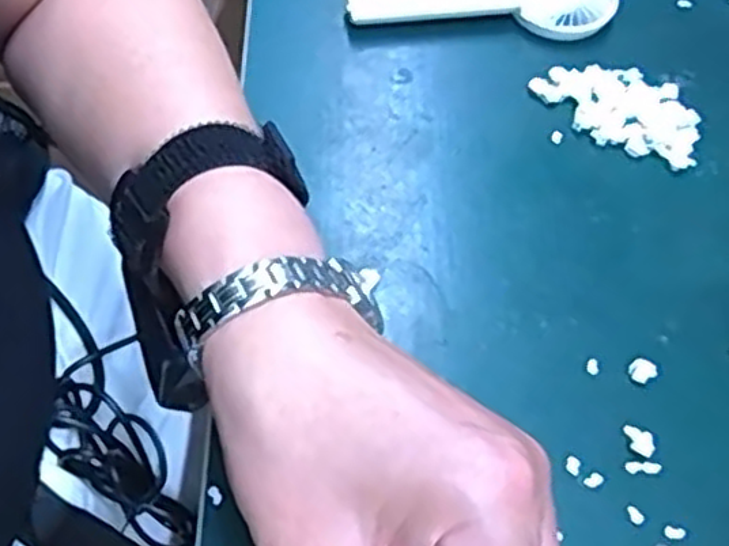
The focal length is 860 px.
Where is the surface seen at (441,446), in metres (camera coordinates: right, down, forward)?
(0.018, 0.042, 0.215)

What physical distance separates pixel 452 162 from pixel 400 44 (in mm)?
82

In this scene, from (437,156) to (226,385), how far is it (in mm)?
222

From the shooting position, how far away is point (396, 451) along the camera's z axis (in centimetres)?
21.6

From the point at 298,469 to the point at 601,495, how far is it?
6.64 inches

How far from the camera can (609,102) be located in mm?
446

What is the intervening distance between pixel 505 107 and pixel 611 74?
58mm

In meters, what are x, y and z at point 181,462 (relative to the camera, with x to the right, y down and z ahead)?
(-0.089, 0.092, 0.417)

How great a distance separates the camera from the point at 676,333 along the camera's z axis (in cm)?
38.7

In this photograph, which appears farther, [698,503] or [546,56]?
[546,56]

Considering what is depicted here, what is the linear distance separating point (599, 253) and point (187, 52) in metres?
0.211

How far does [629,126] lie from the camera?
0.440m

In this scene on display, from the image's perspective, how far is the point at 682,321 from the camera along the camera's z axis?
390 mm

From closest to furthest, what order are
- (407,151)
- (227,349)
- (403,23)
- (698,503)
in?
(227,349) → (698,503) → (407,151) → (403,23)

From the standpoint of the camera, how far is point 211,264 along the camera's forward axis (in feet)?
0.816

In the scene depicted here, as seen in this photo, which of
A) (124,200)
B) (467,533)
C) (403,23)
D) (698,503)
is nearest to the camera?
(467,533)

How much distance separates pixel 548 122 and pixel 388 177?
0.299 feet

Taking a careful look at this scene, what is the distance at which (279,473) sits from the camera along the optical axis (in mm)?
222

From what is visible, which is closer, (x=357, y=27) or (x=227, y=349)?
(x=227, y=349)

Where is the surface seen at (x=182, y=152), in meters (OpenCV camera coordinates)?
(-0.059, -0.039, 0.274)

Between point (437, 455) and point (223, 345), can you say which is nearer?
point (437, 455)

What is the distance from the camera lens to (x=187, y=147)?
275mm

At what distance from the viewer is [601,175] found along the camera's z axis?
1.414 feet
